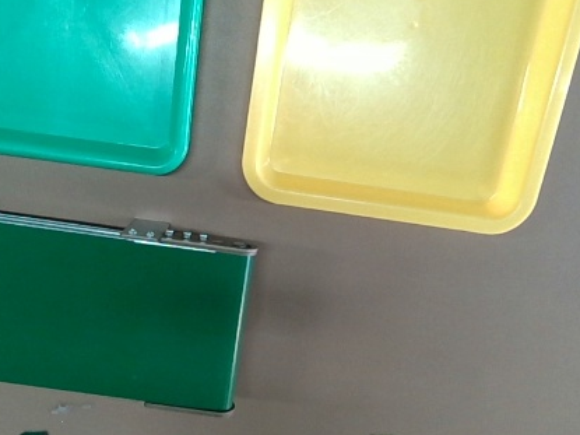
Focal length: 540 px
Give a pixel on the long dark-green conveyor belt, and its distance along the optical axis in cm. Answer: (10, 294), 44.7 centimetres
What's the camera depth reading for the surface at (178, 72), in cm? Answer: around 47.7 centimetres
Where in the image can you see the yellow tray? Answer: (431, 53)
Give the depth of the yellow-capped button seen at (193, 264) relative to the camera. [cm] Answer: not found
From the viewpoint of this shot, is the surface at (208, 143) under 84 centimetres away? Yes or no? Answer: yes
